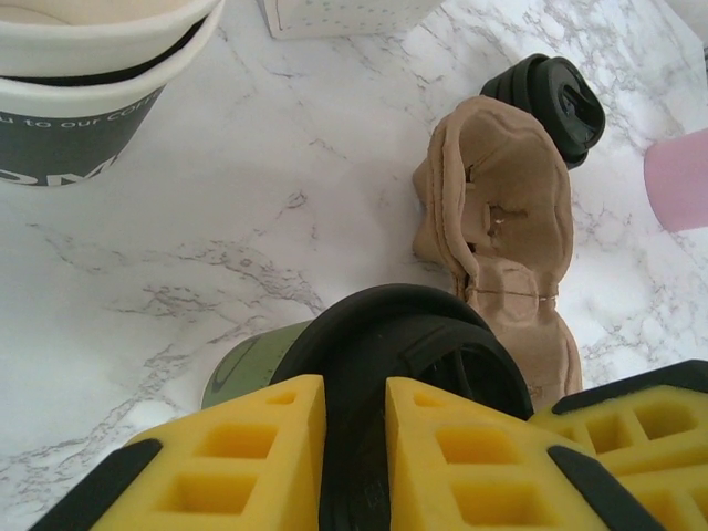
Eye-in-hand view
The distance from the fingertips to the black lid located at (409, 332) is 2 cm.
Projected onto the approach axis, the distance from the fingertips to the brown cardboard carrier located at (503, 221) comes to 20 cm.
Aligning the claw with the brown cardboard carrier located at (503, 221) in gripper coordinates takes 10 cm to the right and 4 cm down.
